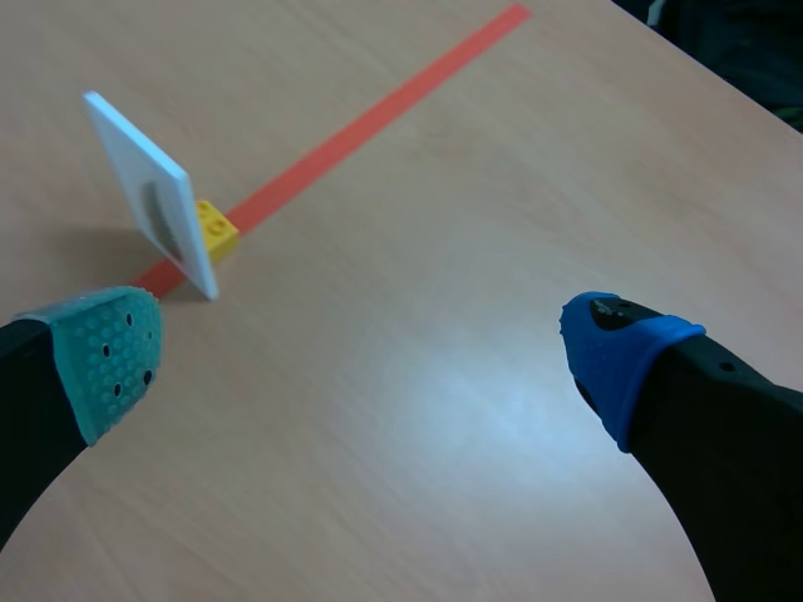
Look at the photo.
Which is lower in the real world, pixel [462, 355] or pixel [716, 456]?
Pixel [462, 355]
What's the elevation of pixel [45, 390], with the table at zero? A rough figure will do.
20 cm
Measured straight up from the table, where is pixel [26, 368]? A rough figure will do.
21 cm
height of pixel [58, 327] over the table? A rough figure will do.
21 cm
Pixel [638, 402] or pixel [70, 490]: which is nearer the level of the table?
Pixel [70, 490]
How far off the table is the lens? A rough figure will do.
30 cm
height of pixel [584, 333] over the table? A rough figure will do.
21 cm
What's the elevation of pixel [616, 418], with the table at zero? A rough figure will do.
21 cm
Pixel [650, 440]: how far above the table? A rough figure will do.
22 cm
